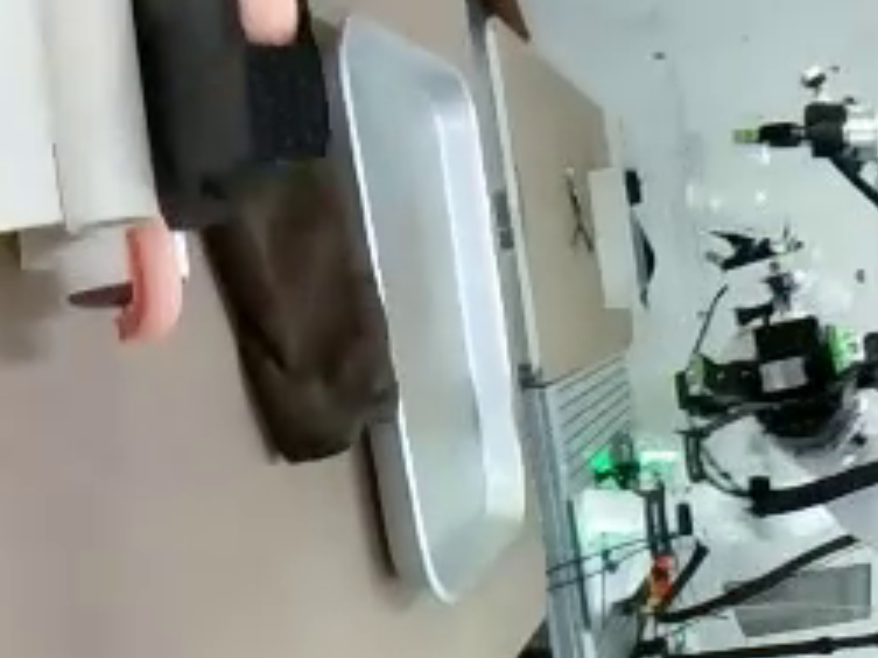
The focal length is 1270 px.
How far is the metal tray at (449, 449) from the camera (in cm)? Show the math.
True size ≈ 37.8 cm
Edge pixels: (397, 35), (464, 594)
Size in the image = √((464 - 397)² + (594 - 35)²) = 563 px
Distance from the camera = focal length · true size / size in the image = 1270 · 37.8 / 563 = 85.3 cm
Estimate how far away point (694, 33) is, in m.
3.676
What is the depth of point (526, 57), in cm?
226.2
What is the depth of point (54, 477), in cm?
43.2
